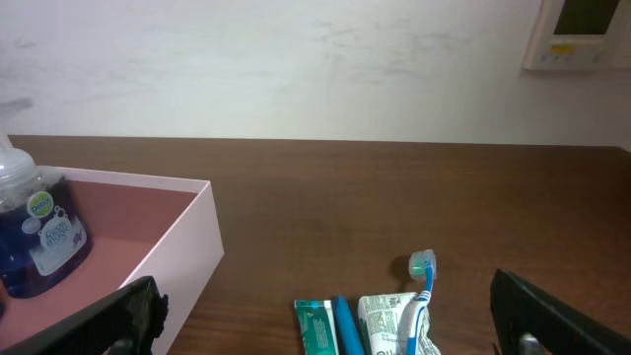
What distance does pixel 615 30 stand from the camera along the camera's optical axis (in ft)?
1.641

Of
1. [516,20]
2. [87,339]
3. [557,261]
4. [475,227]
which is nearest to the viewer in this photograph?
[87,339]

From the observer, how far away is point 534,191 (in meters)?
0.466

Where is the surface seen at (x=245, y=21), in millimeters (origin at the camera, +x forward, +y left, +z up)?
(532, 113, 259)

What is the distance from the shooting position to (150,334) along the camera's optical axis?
0.088 meters

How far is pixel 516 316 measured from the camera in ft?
0.264

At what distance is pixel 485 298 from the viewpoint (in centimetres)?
29.9

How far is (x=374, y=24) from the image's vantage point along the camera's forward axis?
1.726ft

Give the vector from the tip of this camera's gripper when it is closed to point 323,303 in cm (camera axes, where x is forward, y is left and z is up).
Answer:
(19.1, -1.0, -7.9)

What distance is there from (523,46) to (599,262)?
1.206ft

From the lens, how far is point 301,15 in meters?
0.524

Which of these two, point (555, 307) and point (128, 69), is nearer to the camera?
point (555, 307)

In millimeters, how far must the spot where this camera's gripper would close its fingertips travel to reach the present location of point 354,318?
209

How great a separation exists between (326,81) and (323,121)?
0.077 metres

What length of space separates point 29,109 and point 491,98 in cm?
88.7

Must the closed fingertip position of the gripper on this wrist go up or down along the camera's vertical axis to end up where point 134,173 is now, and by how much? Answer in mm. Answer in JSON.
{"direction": "up", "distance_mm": 40}

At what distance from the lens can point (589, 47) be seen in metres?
0.513

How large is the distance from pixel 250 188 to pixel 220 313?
215 millimetres

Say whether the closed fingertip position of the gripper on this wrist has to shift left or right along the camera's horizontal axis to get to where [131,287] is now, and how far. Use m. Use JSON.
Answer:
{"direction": "left", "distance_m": 0.047}

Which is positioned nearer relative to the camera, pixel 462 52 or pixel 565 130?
pixel 462 52

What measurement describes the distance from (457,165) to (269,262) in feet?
1.212

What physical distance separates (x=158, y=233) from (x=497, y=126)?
23.57 inches

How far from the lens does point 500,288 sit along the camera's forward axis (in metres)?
0.088

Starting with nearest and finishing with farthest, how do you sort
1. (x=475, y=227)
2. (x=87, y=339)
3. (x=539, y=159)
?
(x=87, y=339), (x=475, y=227), (x=539, y=159)

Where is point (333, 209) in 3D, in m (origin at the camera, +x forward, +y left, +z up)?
(0.427, -0.028, -0.044)

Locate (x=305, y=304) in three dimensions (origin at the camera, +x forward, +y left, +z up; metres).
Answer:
(0.284, 0.007, -0.113)

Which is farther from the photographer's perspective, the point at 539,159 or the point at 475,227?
the point at 539,159
